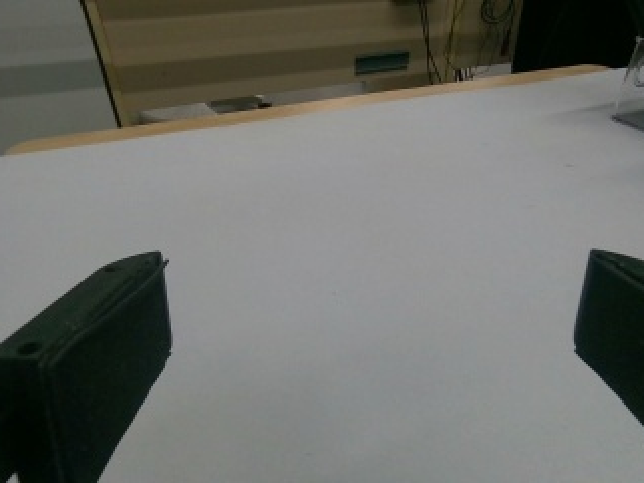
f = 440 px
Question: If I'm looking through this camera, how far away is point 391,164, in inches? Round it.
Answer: It's 14 inches away.

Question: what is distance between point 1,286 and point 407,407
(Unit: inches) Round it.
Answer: That's roughly 9 inches.

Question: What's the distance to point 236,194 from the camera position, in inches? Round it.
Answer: Looks like 12 inches.

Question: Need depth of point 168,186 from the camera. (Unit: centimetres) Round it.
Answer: Depth: 33 centimetres.

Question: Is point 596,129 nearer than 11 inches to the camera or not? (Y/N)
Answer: N

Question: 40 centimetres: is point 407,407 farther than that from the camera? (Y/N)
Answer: N

